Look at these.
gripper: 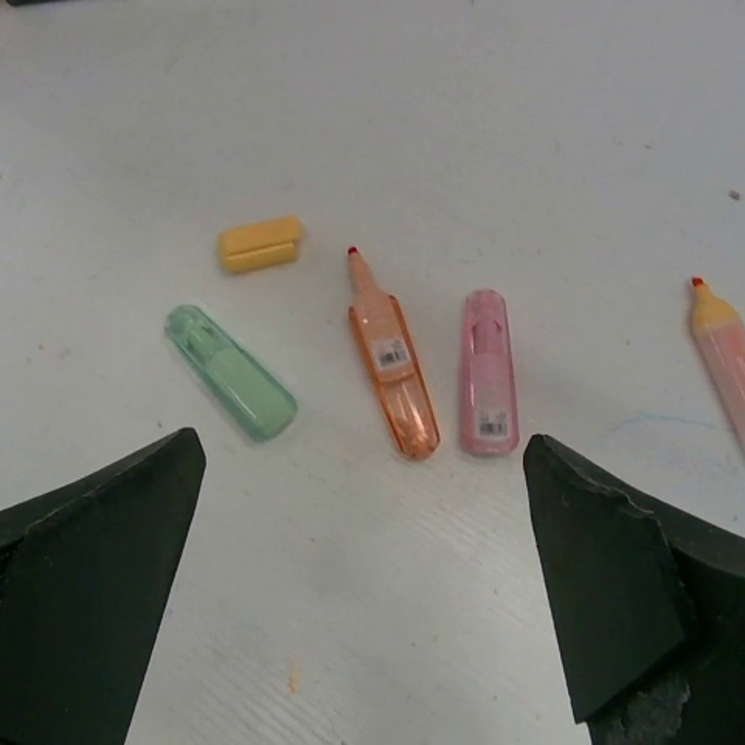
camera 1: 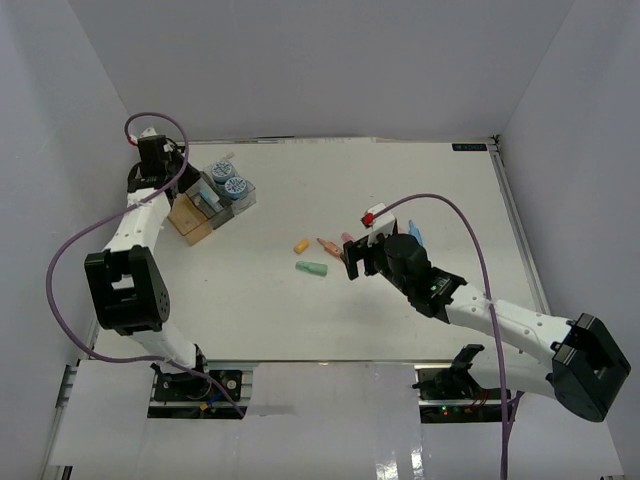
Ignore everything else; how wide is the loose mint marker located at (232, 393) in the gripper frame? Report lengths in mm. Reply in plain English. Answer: About 25 millimetres.
